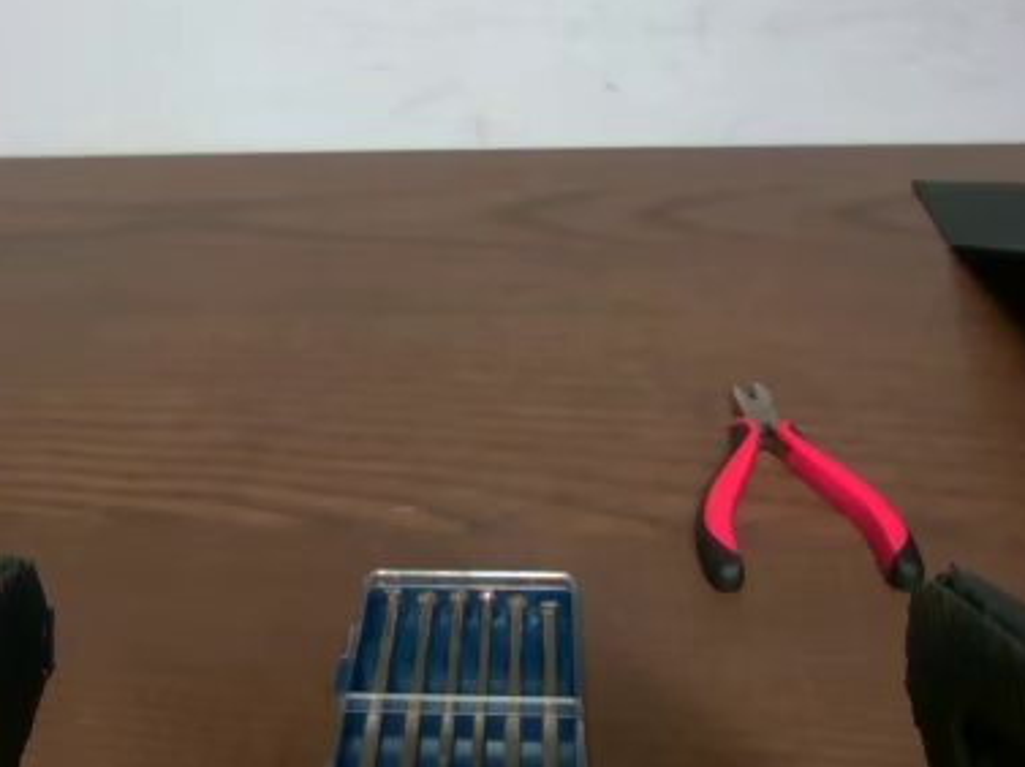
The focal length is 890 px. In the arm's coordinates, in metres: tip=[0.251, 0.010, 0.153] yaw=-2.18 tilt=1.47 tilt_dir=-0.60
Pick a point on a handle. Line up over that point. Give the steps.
Handle: pixel (713, 526)
Spot straight below the gripper: below the picture
Gap right in the picture ≈ 0.073 m
Gap up in the picture ≈ 0.154 m
Picture right, in the arm's axes = (cos(yaw), sin(yaw)) = (cos(-2.18), sin(-2.18)) = (-0.572, -0.820)
Picture up, in the arm's axes = (-sin(yaw), cos(yaw)) = (0.820, -0.572)
Move = gap right × picture right + gap up × picture up = 0.073 × (-0.572, -0.820) + 0.154 × (0.820, -0.572) = (0.085, -0.148) m
New position = tip + move = (0.251, 0.010) + (0.085, -0.148) = (0.336, -0.138) m
Distance to move = √(0.085² + (-0.148)²) = 0.171 m
Lined up already (within 0.02 m)? 0.171 ≥ 0.02, so no
